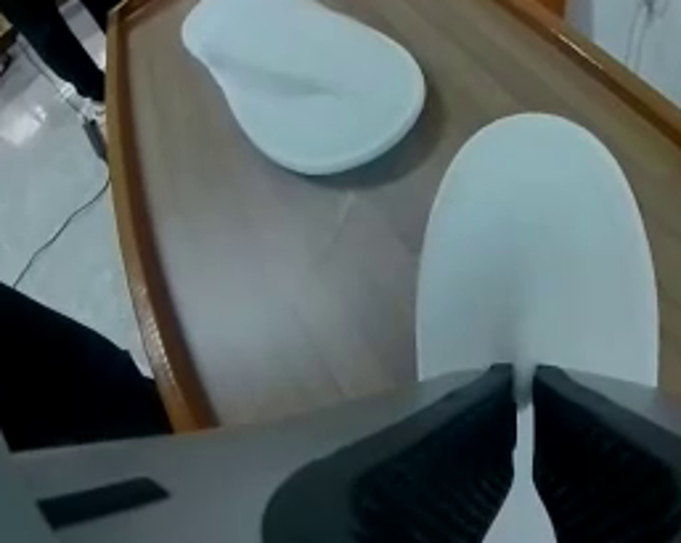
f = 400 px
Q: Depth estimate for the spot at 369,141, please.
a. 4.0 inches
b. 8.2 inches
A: b.
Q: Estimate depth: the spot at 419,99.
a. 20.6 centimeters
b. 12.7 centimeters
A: a.
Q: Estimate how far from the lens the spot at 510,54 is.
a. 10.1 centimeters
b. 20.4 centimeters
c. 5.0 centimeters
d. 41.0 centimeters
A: b.
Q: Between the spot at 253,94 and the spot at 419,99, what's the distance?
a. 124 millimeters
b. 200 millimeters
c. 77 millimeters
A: a.
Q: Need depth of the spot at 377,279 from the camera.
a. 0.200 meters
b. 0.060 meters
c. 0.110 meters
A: a.
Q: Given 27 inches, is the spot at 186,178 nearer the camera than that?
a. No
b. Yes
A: b.
